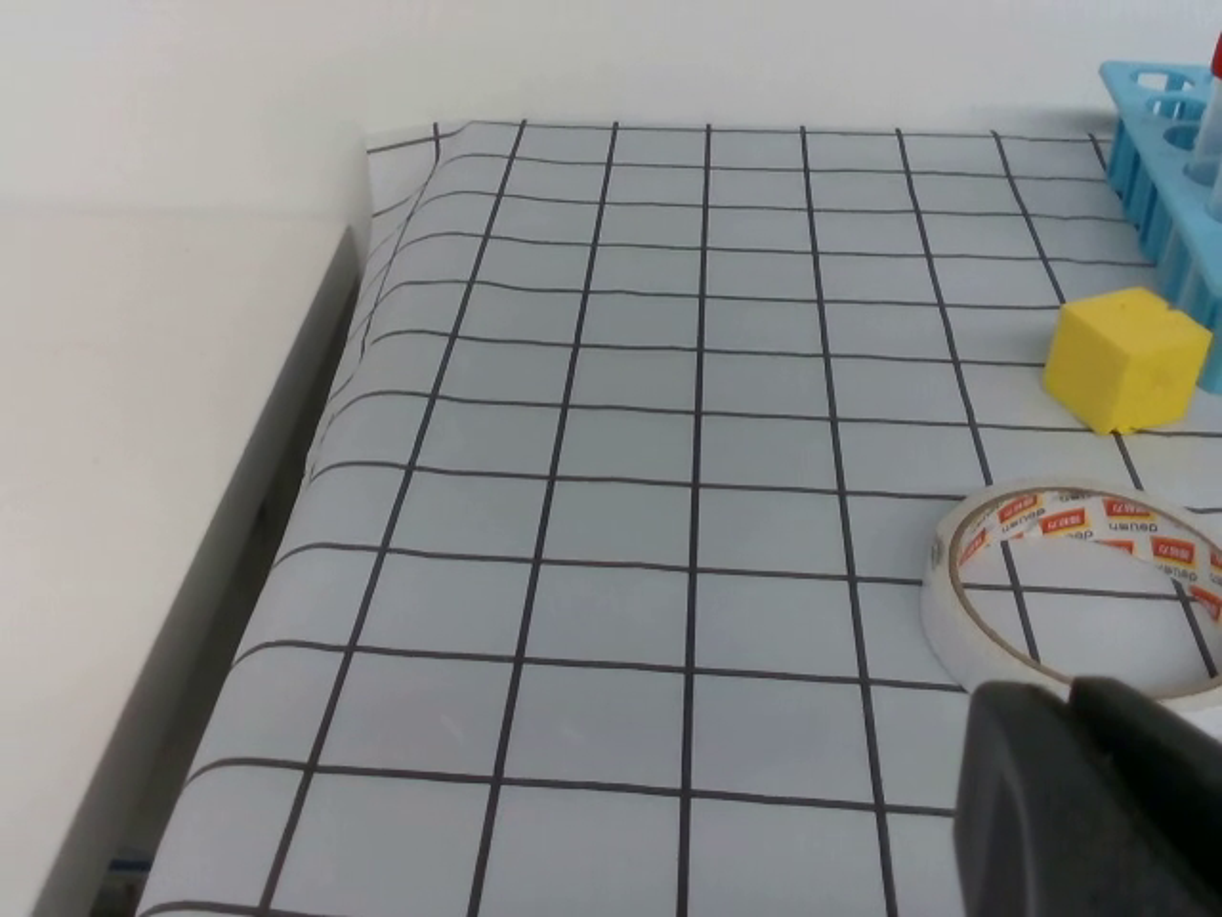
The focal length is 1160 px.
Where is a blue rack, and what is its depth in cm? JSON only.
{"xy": [1165, 201], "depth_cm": 44.0}
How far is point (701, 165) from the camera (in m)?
0.59
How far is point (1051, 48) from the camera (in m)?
0.58
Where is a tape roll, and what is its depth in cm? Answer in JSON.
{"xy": [1135, 524], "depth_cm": 35.6}
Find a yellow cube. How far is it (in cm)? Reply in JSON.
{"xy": [1127, 358], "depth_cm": 38.6}
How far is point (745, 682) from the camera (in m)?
0.33
